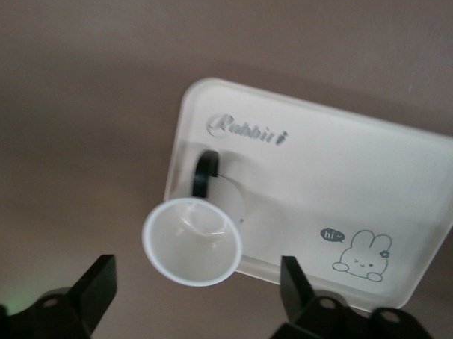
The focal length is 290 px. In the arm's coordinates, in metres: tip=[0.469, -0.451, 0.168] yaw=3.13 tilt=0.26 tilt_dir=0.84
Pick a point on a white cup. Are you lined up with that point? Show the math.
White cup: at (192, 242)
Where the gripper would land: (233, 173)
Offset right in the picture ≈ -0.046 m
Offset up in the picture ≈ -0.078 m
Picture right, in the arm's axes = (cos(yaw), sin(yaw)) = (cos(3.13), sin(3.13)) = (-1.000, 0.012)
Picture up, in the arm's axes = (-sin(yaw), cos(yaw)) = (-0.012, -1.000)
Move = offset right × picture right + offset up × picture up = -0.046 × (-1.000, 0.012) + (-0.078) × (-0.012, -1.000) = (0.047, 0.077) m
New position = tip + move = (0.469, -0.451) + (0.047, 0.077) = (0.516, -0.374) m
Distance to move = √(0.047² + 0.077²) = 0.090 m
Lined up (within 0.02 m)? 0.090 ≥ 0.02, so no
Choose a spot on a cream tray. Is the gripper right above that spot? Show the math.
Cream tray: at (327, 167)
Where the gripper would land: (233, 173)
Offset right in the picture ≈ 0.102 m
Offset up in the picture ≈ 0.010 m
Picture right, in the arm's axes = (cos(yaw), sin(yaw)) = (cos(3.13), sin(3.13)) = (-1.000, 0.012)
Picture up, in the arm's axes = (-sin(yaw), cos(yaw)) = (-0.012, -1.000)
Move = offset right × picture right + offset up × picture up = 0.102 × (-1.000, 0.012) + 0.010 × (-0.012, -1.000) = (-0.102, -0.009) m
New position = tip + move = (0.469, -0.451) + (-0.102, -0.009) = (0.367, -0.460) m
Distance to move = √((-0.102)² + (-0.009)²) = 0.102 m
Lined up (within 0.02 m)? 0.102 ≥ 0.02, so no
